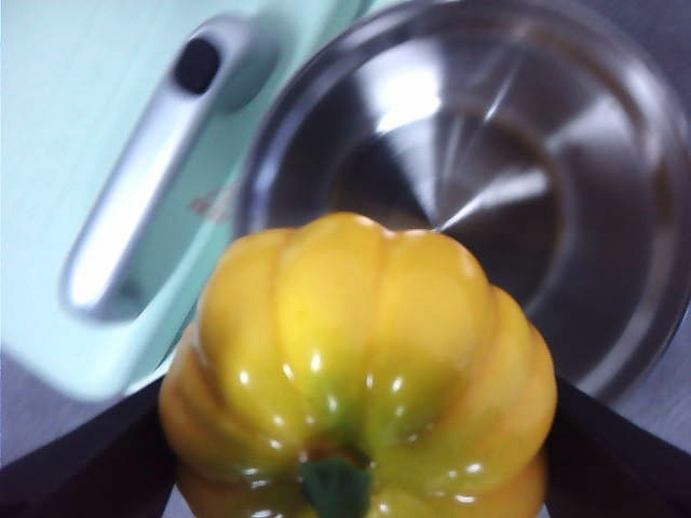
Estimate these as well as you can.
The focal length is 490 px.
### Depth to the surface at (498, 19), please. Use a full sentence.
The distance from the camera to the surface at (498, 19) is 15.9 centimetres.

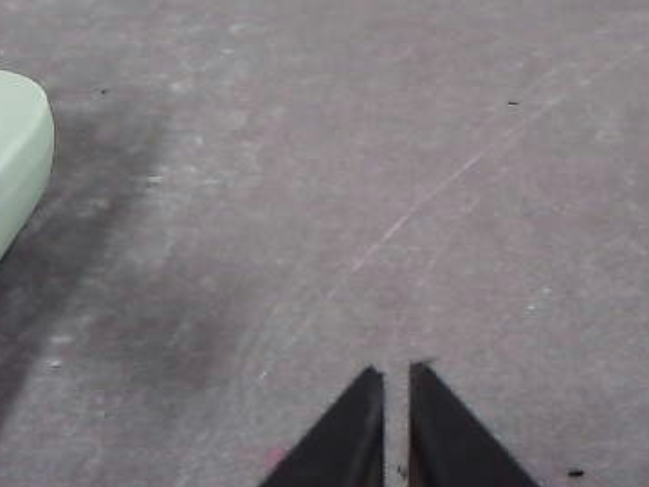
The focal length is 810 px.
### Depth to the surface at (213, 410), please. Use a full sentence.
The distance from the camera to the surface at (213, 410) is 27.0 centimetres.

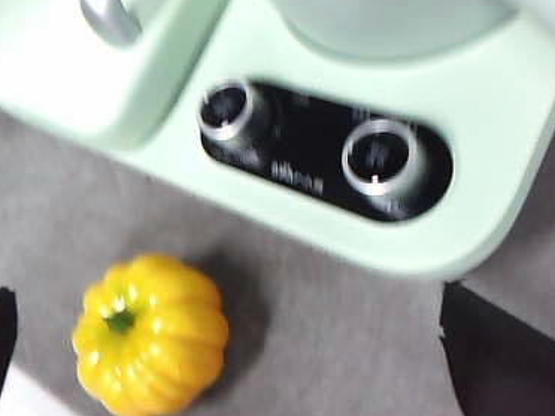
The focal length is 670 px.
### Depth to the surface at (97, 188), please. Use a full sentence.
The distance from the camera to the surface at (97, 188) is 44.6 centimetres.

